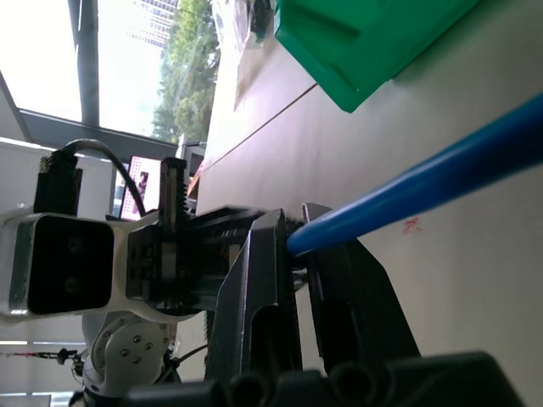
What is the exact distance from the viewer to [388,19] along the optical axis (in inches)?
6.55

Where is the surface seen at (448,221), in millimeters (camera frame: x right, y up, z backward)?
(85, -9, -157)

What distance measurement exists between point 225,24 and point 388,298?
53.0cm

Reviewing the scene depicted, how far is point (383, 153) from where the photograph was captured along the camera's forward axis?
0.205 metres

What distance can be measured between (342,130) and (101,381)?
9.60 inches

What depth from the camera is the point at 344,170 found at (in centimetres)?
23.3

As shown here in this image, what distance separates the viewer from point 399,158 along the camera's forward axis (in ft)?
0.635

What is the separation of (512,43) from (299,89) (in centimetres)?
20.0

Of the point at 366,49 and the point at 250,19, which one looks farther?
the point at 250,19

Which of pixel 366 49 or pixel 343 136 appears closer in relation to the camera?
pixel 366 49

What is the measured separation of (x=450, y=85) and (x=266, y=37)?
347 mm

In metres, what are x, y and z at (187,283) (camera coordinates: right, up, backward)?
(-0.040, -0.041, -0.170)

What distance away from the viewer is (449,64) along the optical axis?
179 millimetres

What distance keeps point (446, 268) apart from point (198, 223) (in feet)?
0.395

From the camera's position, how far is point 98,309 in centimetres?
15.3

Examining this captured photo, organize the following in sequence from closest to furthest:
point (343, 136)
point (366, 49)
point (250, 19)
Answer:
point (366, 49)
point (343, 136)
point (250, 19)

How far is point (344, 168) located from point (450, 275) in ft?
0.353

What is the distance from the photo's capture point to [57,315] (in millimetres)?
134

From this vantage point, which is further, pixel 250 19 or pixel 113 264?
pixel 250 19

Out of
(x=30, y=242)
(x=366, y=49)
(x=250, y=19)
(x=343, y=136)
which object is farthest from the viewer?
(x=250, y=19)

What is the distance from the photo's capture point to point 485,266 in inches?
5.36

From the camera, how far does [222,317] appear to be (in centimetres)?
6.6

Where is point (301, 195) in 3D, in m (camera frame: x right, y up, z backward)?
(0.028, 0.007, -0.276)
